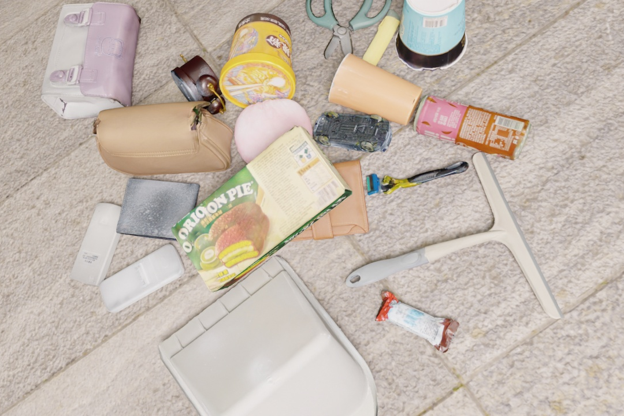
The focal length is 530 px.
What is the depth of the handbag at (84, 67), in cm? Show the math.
Endpoints: (91, 2), (91, 117)
Actual size ≈ 20.5 cm
Size in the image = 117 - 2 = 115 px
Depth = focal length * actual size / size in the image = 530 * 20.5 / 115 = 94.5 cm
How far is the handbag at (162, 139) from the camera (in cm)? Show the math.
Endpoints: (96, 143), (232, 134)
Actual size ≈ 21.0 cm
Size in the image = sqrt((232 - 96)^2 + (143 - 134)^2) = 136 px
Depth = focal length * actual size / size in the image = 530 * 21.0 / 136 = 81.8 cm
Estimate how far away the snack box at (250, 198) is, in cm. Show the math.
Endpoints: (191, 261), (327, 157)
Actual size ≈ 23.9 cm
Size in the image = sqrt((327 - 191)^2 + (261 - 157)^2) = 171 px
Depth = focal length * actual size / size in the image = 530 * 23.9 / 171 = 74.1 cm
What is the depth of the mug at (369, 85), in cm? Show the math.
Endpoints: (334, 74), (414, 109)
Actual size ≈ 13.1 cm
Size in the image = sqrt((414 - 334)^2 + (109 - 74)^2) = 87 px
Depth = focal length * actual size / size in the image = 530 * 13.1 / 87 = 79.8 cm
